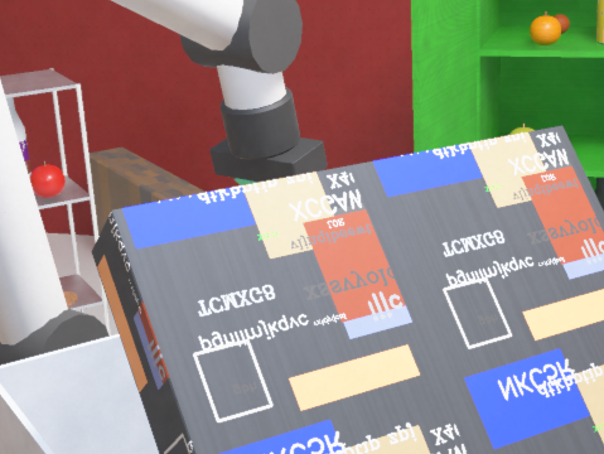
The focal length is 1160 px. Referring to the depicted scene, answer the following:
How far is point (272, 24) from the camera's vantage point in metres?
1.06

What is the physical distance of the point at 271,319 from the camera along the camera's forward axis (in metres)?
0.63

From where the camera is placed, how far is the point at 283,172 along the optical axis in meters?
1.11

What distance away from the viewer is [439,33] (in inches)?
87.35

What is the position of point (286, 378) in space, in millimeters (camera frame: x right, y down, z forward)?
(-8, 80, 615)

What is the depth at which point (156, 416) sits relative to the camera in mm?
619

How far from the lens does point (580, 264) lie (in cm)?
72.1

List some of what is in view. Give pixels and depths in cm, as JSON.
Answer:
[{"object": "box", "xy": [383, 355], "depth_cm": 64.2}]

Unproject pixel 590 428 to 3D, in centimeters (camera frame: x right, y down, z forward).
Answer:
(16.8, 11.7, 67.1)

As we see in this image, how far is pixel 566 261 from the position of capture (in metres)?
0.72

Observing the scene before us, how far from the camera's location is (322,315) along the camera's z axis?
639 millimetres
